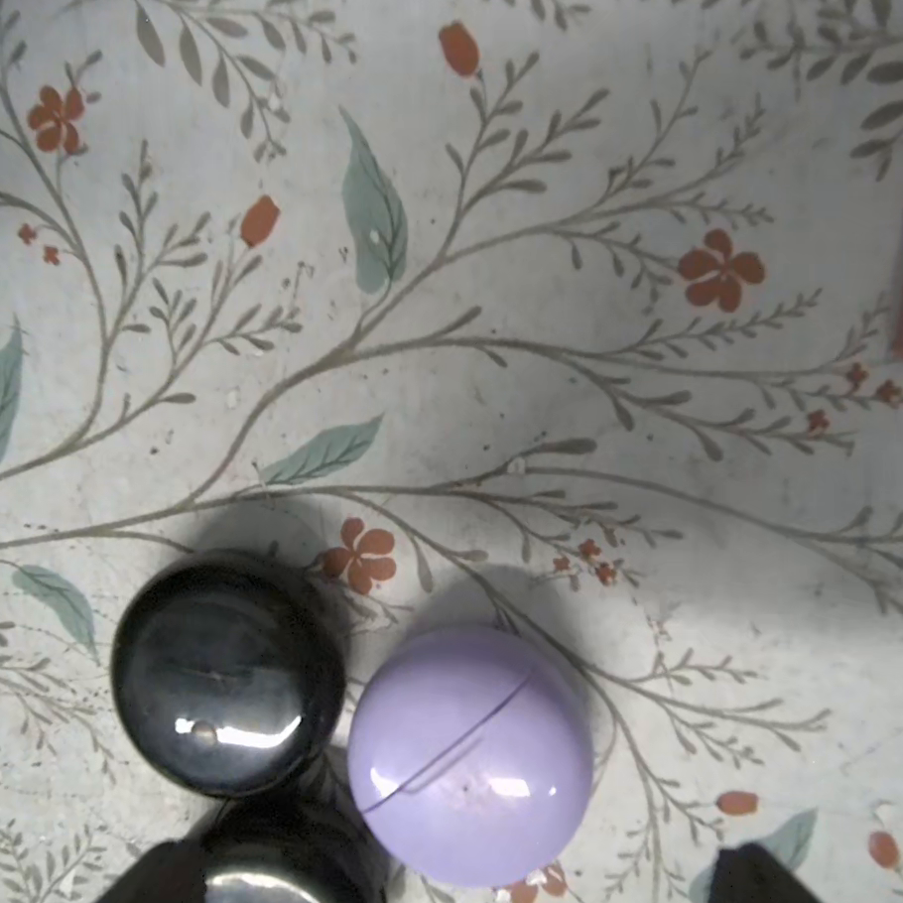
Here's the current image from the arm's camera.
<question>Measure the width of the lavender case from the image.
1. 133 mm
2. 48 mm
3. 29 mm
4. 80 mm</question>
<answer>2</answer>
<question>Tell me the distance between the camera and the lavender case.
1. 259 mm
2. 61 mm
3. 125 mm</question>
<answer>3</answer>
